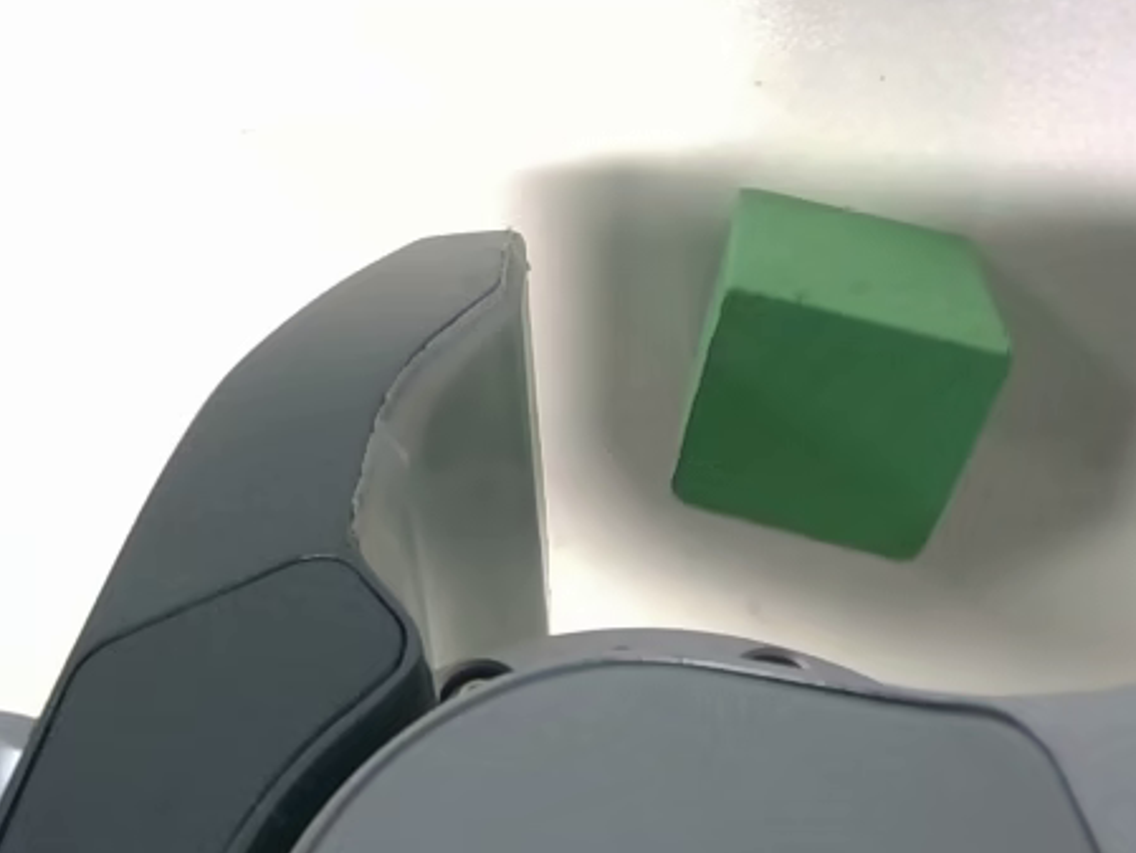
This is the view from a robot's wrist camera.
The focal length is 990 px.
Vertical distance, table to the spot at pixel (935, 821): 12.9cm
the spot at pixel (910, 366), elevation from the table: 3.9cm
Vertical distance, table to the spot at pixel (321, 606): 11.8cm
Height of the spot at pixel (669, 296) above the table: 0.0cm
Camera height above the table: 16.7cm
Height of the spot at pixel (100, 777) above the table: 13.3cm
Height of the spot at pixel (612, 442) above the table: 0.0cm
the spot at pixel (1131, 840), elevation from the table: 12.8cm
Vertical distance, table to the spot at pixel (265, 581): 11.7cm
